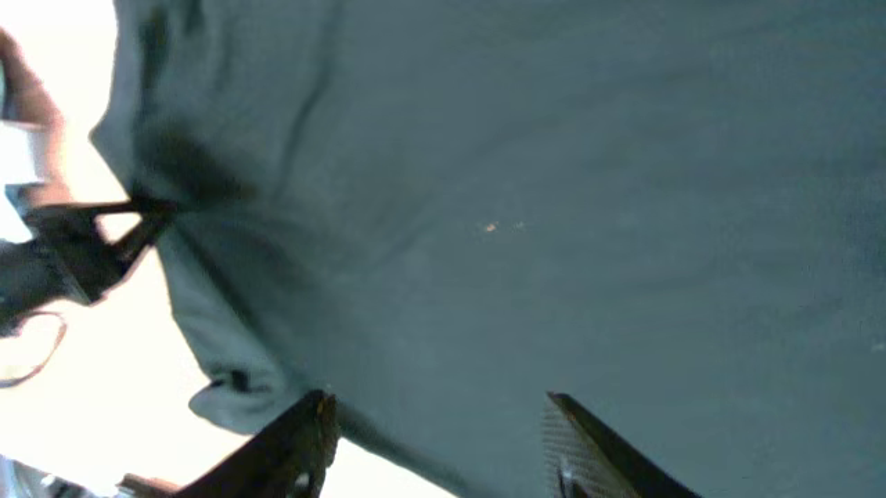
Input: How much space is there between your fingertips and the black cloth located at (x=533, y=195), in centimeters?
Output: 19.3 centimeters, roughly.
